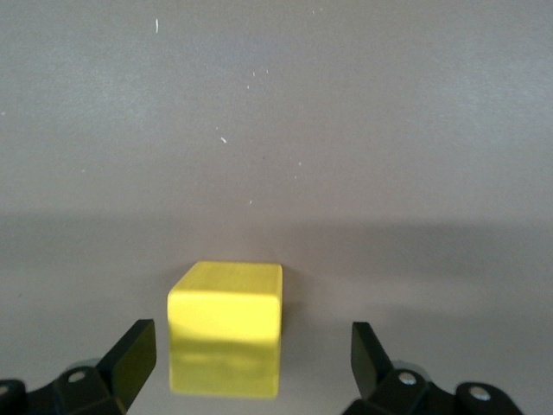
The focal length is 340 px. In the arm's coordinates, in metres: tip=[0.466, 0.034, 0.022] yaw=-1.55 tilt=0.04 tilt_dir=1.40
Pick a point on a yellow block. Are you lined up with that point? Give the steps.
Yellow block: pixel (225, 304)
Going straight down, the gripper lands at: (256, 330)
Gap right in the picture: about -0.011 m
Gap up in the picture: about 0.021 m
Picture right, in the arm's axes = (cos(yaw), sin(yaw)) = (cos(-1.55), sin(-1.55)) = (0.021, -1.000)
Picture up, in the arm's axes = (-sin(yaw), cos(yaw)) = (1.000, 0.021)
Move = gap right * picture right + gap up * picture up = -0.011 * (0.021, -1.000) + 0.021 * (1.000, 0.021) = (0.021, 0.011) m
Goal = tip + move = (0.466, 0.034) + (0.021, 0.011) = (0.487, 0.045) m
Length of the move = sqrt(0.021^2 + 0.011^2) = 0.024 m
Lined up (within 0.02 m)? 0.024 >= 0.02, so no
